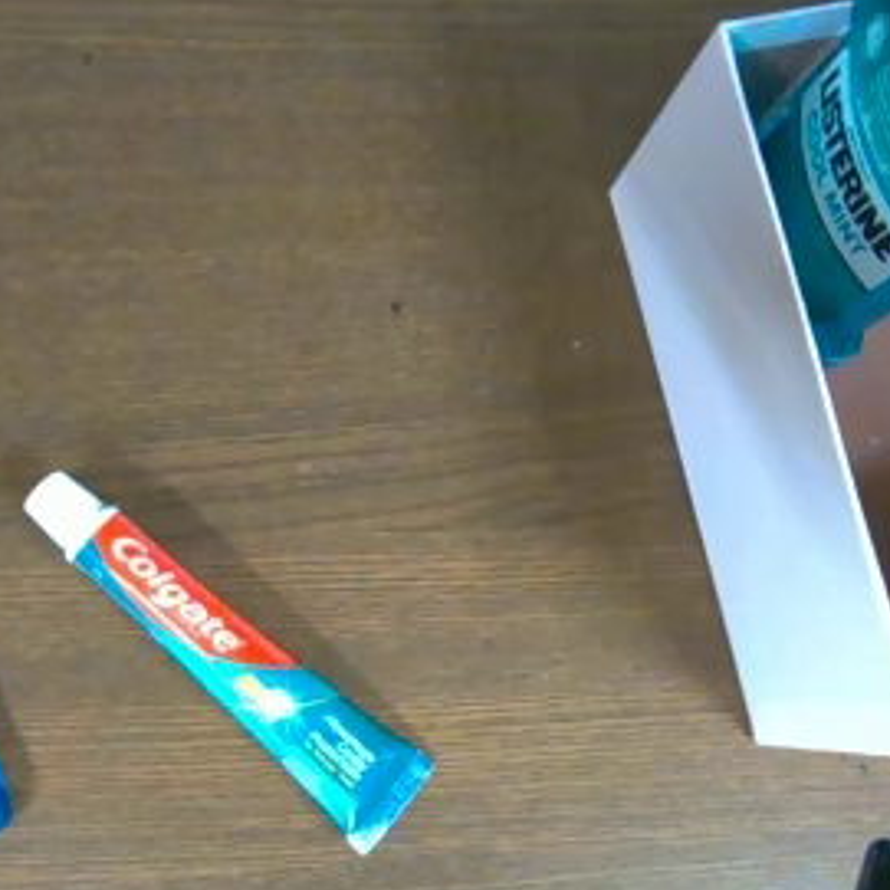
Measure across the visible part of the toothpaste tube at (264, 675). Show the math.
Real span ≈ 14.1 cm
Edge pixels: (62, 473), (399, 810)
Span in pixels = √((399 − 62)² + (810 − 473)²) = 477 px
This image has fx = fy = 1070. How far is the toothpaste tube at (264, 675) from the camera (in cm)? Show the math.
Depth = focal length × real span ÷ span in pixels = 1070 × 14.1 ÷ 477 = 31.6 cm
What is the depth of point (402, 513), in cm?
33.9
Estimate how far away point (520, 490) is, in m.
0.342
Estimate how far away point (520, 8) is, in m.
0.371
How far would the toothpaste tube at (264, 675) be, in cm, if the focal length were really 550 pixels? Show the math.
Depth = focal length × real span ÷ span in pixels = 550 × 14.1 ÷ 477 = 16.3 cm
